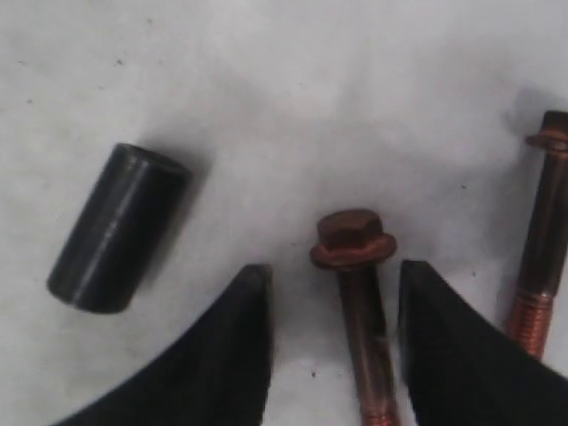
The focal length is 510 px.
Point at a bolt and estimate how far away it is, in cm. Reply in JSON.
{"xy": [354, 239], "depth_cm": 11.5}
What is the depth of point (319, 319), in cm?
12.5
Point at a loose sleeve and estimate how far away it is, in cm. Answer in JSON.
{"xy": [117, 228], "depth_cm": 10.4}
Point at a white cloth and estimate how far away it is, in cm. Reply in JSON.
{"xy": [340, 45], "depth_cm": 12.3}
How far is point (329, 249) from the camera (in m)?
0.116
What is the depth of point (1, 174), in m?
0.111
